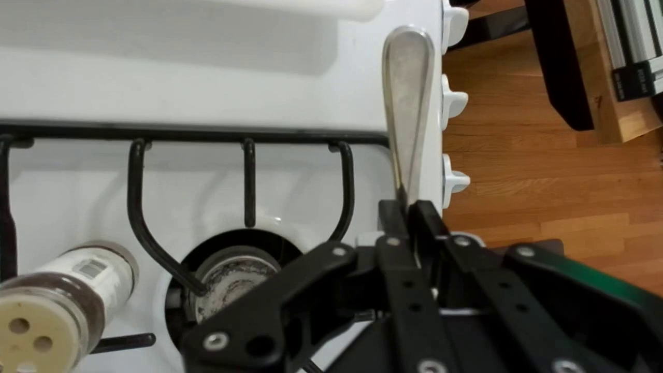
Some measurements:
Measured from the camera, the closer of the fork seen at (409, 93) and the grate seen at (207, 135) is the fork.
The depth at the shaker seen at (99, 277) is 0.180 m.
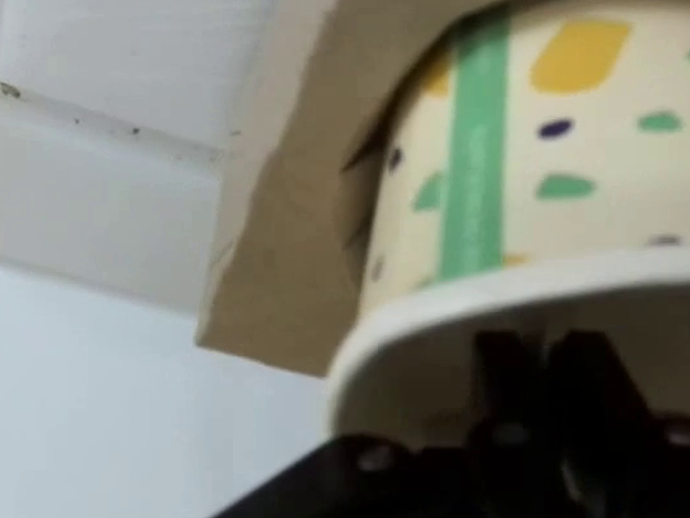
Measured from the camera, the closer of the spot at pixel (656, 206) and the spot at pixel (86, 345) is the spot at pixel (656, 206).
The depth at the spot at pixel (33, 408) is 0.260 m.
